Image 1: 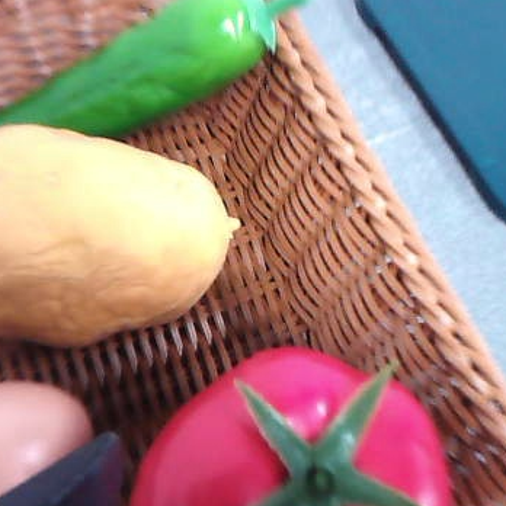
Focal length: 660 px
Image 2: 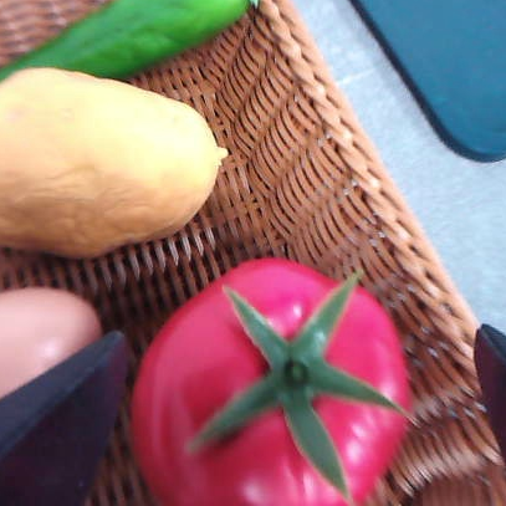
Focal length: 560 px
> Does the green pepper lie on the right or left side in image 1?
left
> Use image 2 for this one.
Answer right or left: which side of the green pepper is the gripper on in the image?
right
